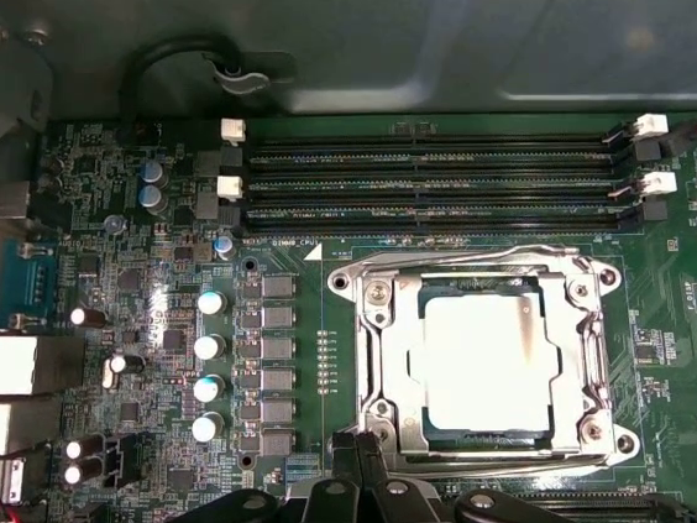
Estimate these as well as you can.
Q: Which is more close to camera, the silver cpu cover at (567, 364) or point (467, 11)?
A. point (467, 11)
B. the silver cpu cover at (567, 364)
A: A. point (467, 11)
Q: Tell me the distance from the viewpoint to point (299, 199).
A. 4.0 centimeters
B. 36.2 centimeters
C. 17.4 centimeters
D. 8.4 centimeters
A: C. 17.4 centimeters
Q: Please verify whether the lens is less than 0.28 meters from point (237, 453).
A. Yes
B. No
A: A. Yes
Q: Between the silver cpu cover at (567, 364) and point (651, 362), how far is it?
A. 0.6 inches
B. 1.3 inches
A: B. 1.3 inches
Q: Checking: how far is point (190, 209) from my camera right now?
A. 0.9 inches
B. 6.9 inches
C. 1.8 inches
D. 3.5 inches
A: B. 6.9 inches
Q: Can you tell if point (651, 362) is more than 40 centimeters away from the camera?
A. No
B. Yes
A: A. No
